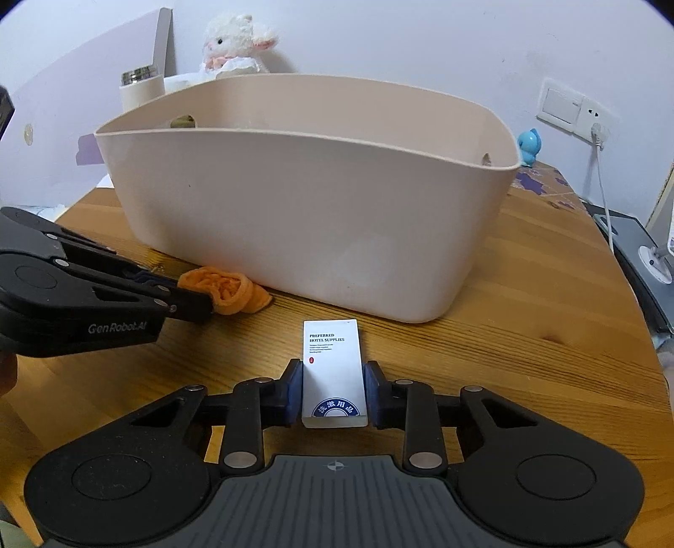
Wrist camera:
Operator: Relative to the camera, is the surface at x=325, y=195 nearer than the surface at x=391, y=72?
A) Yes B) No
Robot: A
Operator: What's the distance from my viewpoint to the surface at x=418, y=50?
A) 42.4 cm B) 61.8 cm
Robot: A
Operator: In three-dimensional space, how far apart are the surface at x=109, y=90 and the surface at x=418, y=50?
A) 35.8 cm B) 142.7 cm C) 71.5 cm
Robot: C
